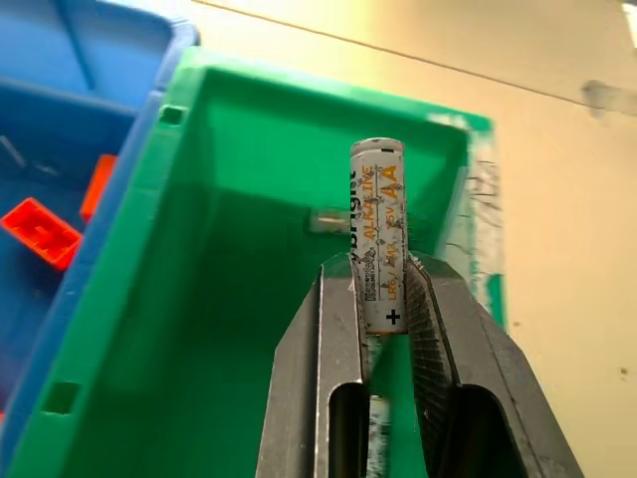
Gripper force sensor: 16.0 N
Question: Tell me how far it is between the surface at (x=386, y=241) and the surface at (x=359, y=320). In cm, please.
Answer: Approximately 2.9 cm

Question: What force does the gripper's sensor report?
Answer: 16.0 N

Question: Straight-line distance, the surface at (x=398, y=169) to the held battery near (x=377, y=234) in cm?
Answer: Approximately 1.8 cm

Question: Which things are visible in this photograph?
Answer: The photograph shows a metal gripper holding an AA battery, a green bin with small items in it, a blue bin containing red-orange plastic pieces, and a pale tabletop.

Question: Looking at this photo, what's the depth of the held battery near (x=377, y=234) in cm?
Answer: Approximately 9.3 cm

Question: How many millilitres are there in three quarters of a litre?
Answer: 750 millilitres

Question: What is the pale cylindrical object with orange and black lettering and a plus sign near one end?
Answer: An AA alkaline battery

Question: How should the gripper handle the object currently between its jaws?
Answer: It should hold the object firmly but gently, so that the casing is not crushed or punctured.

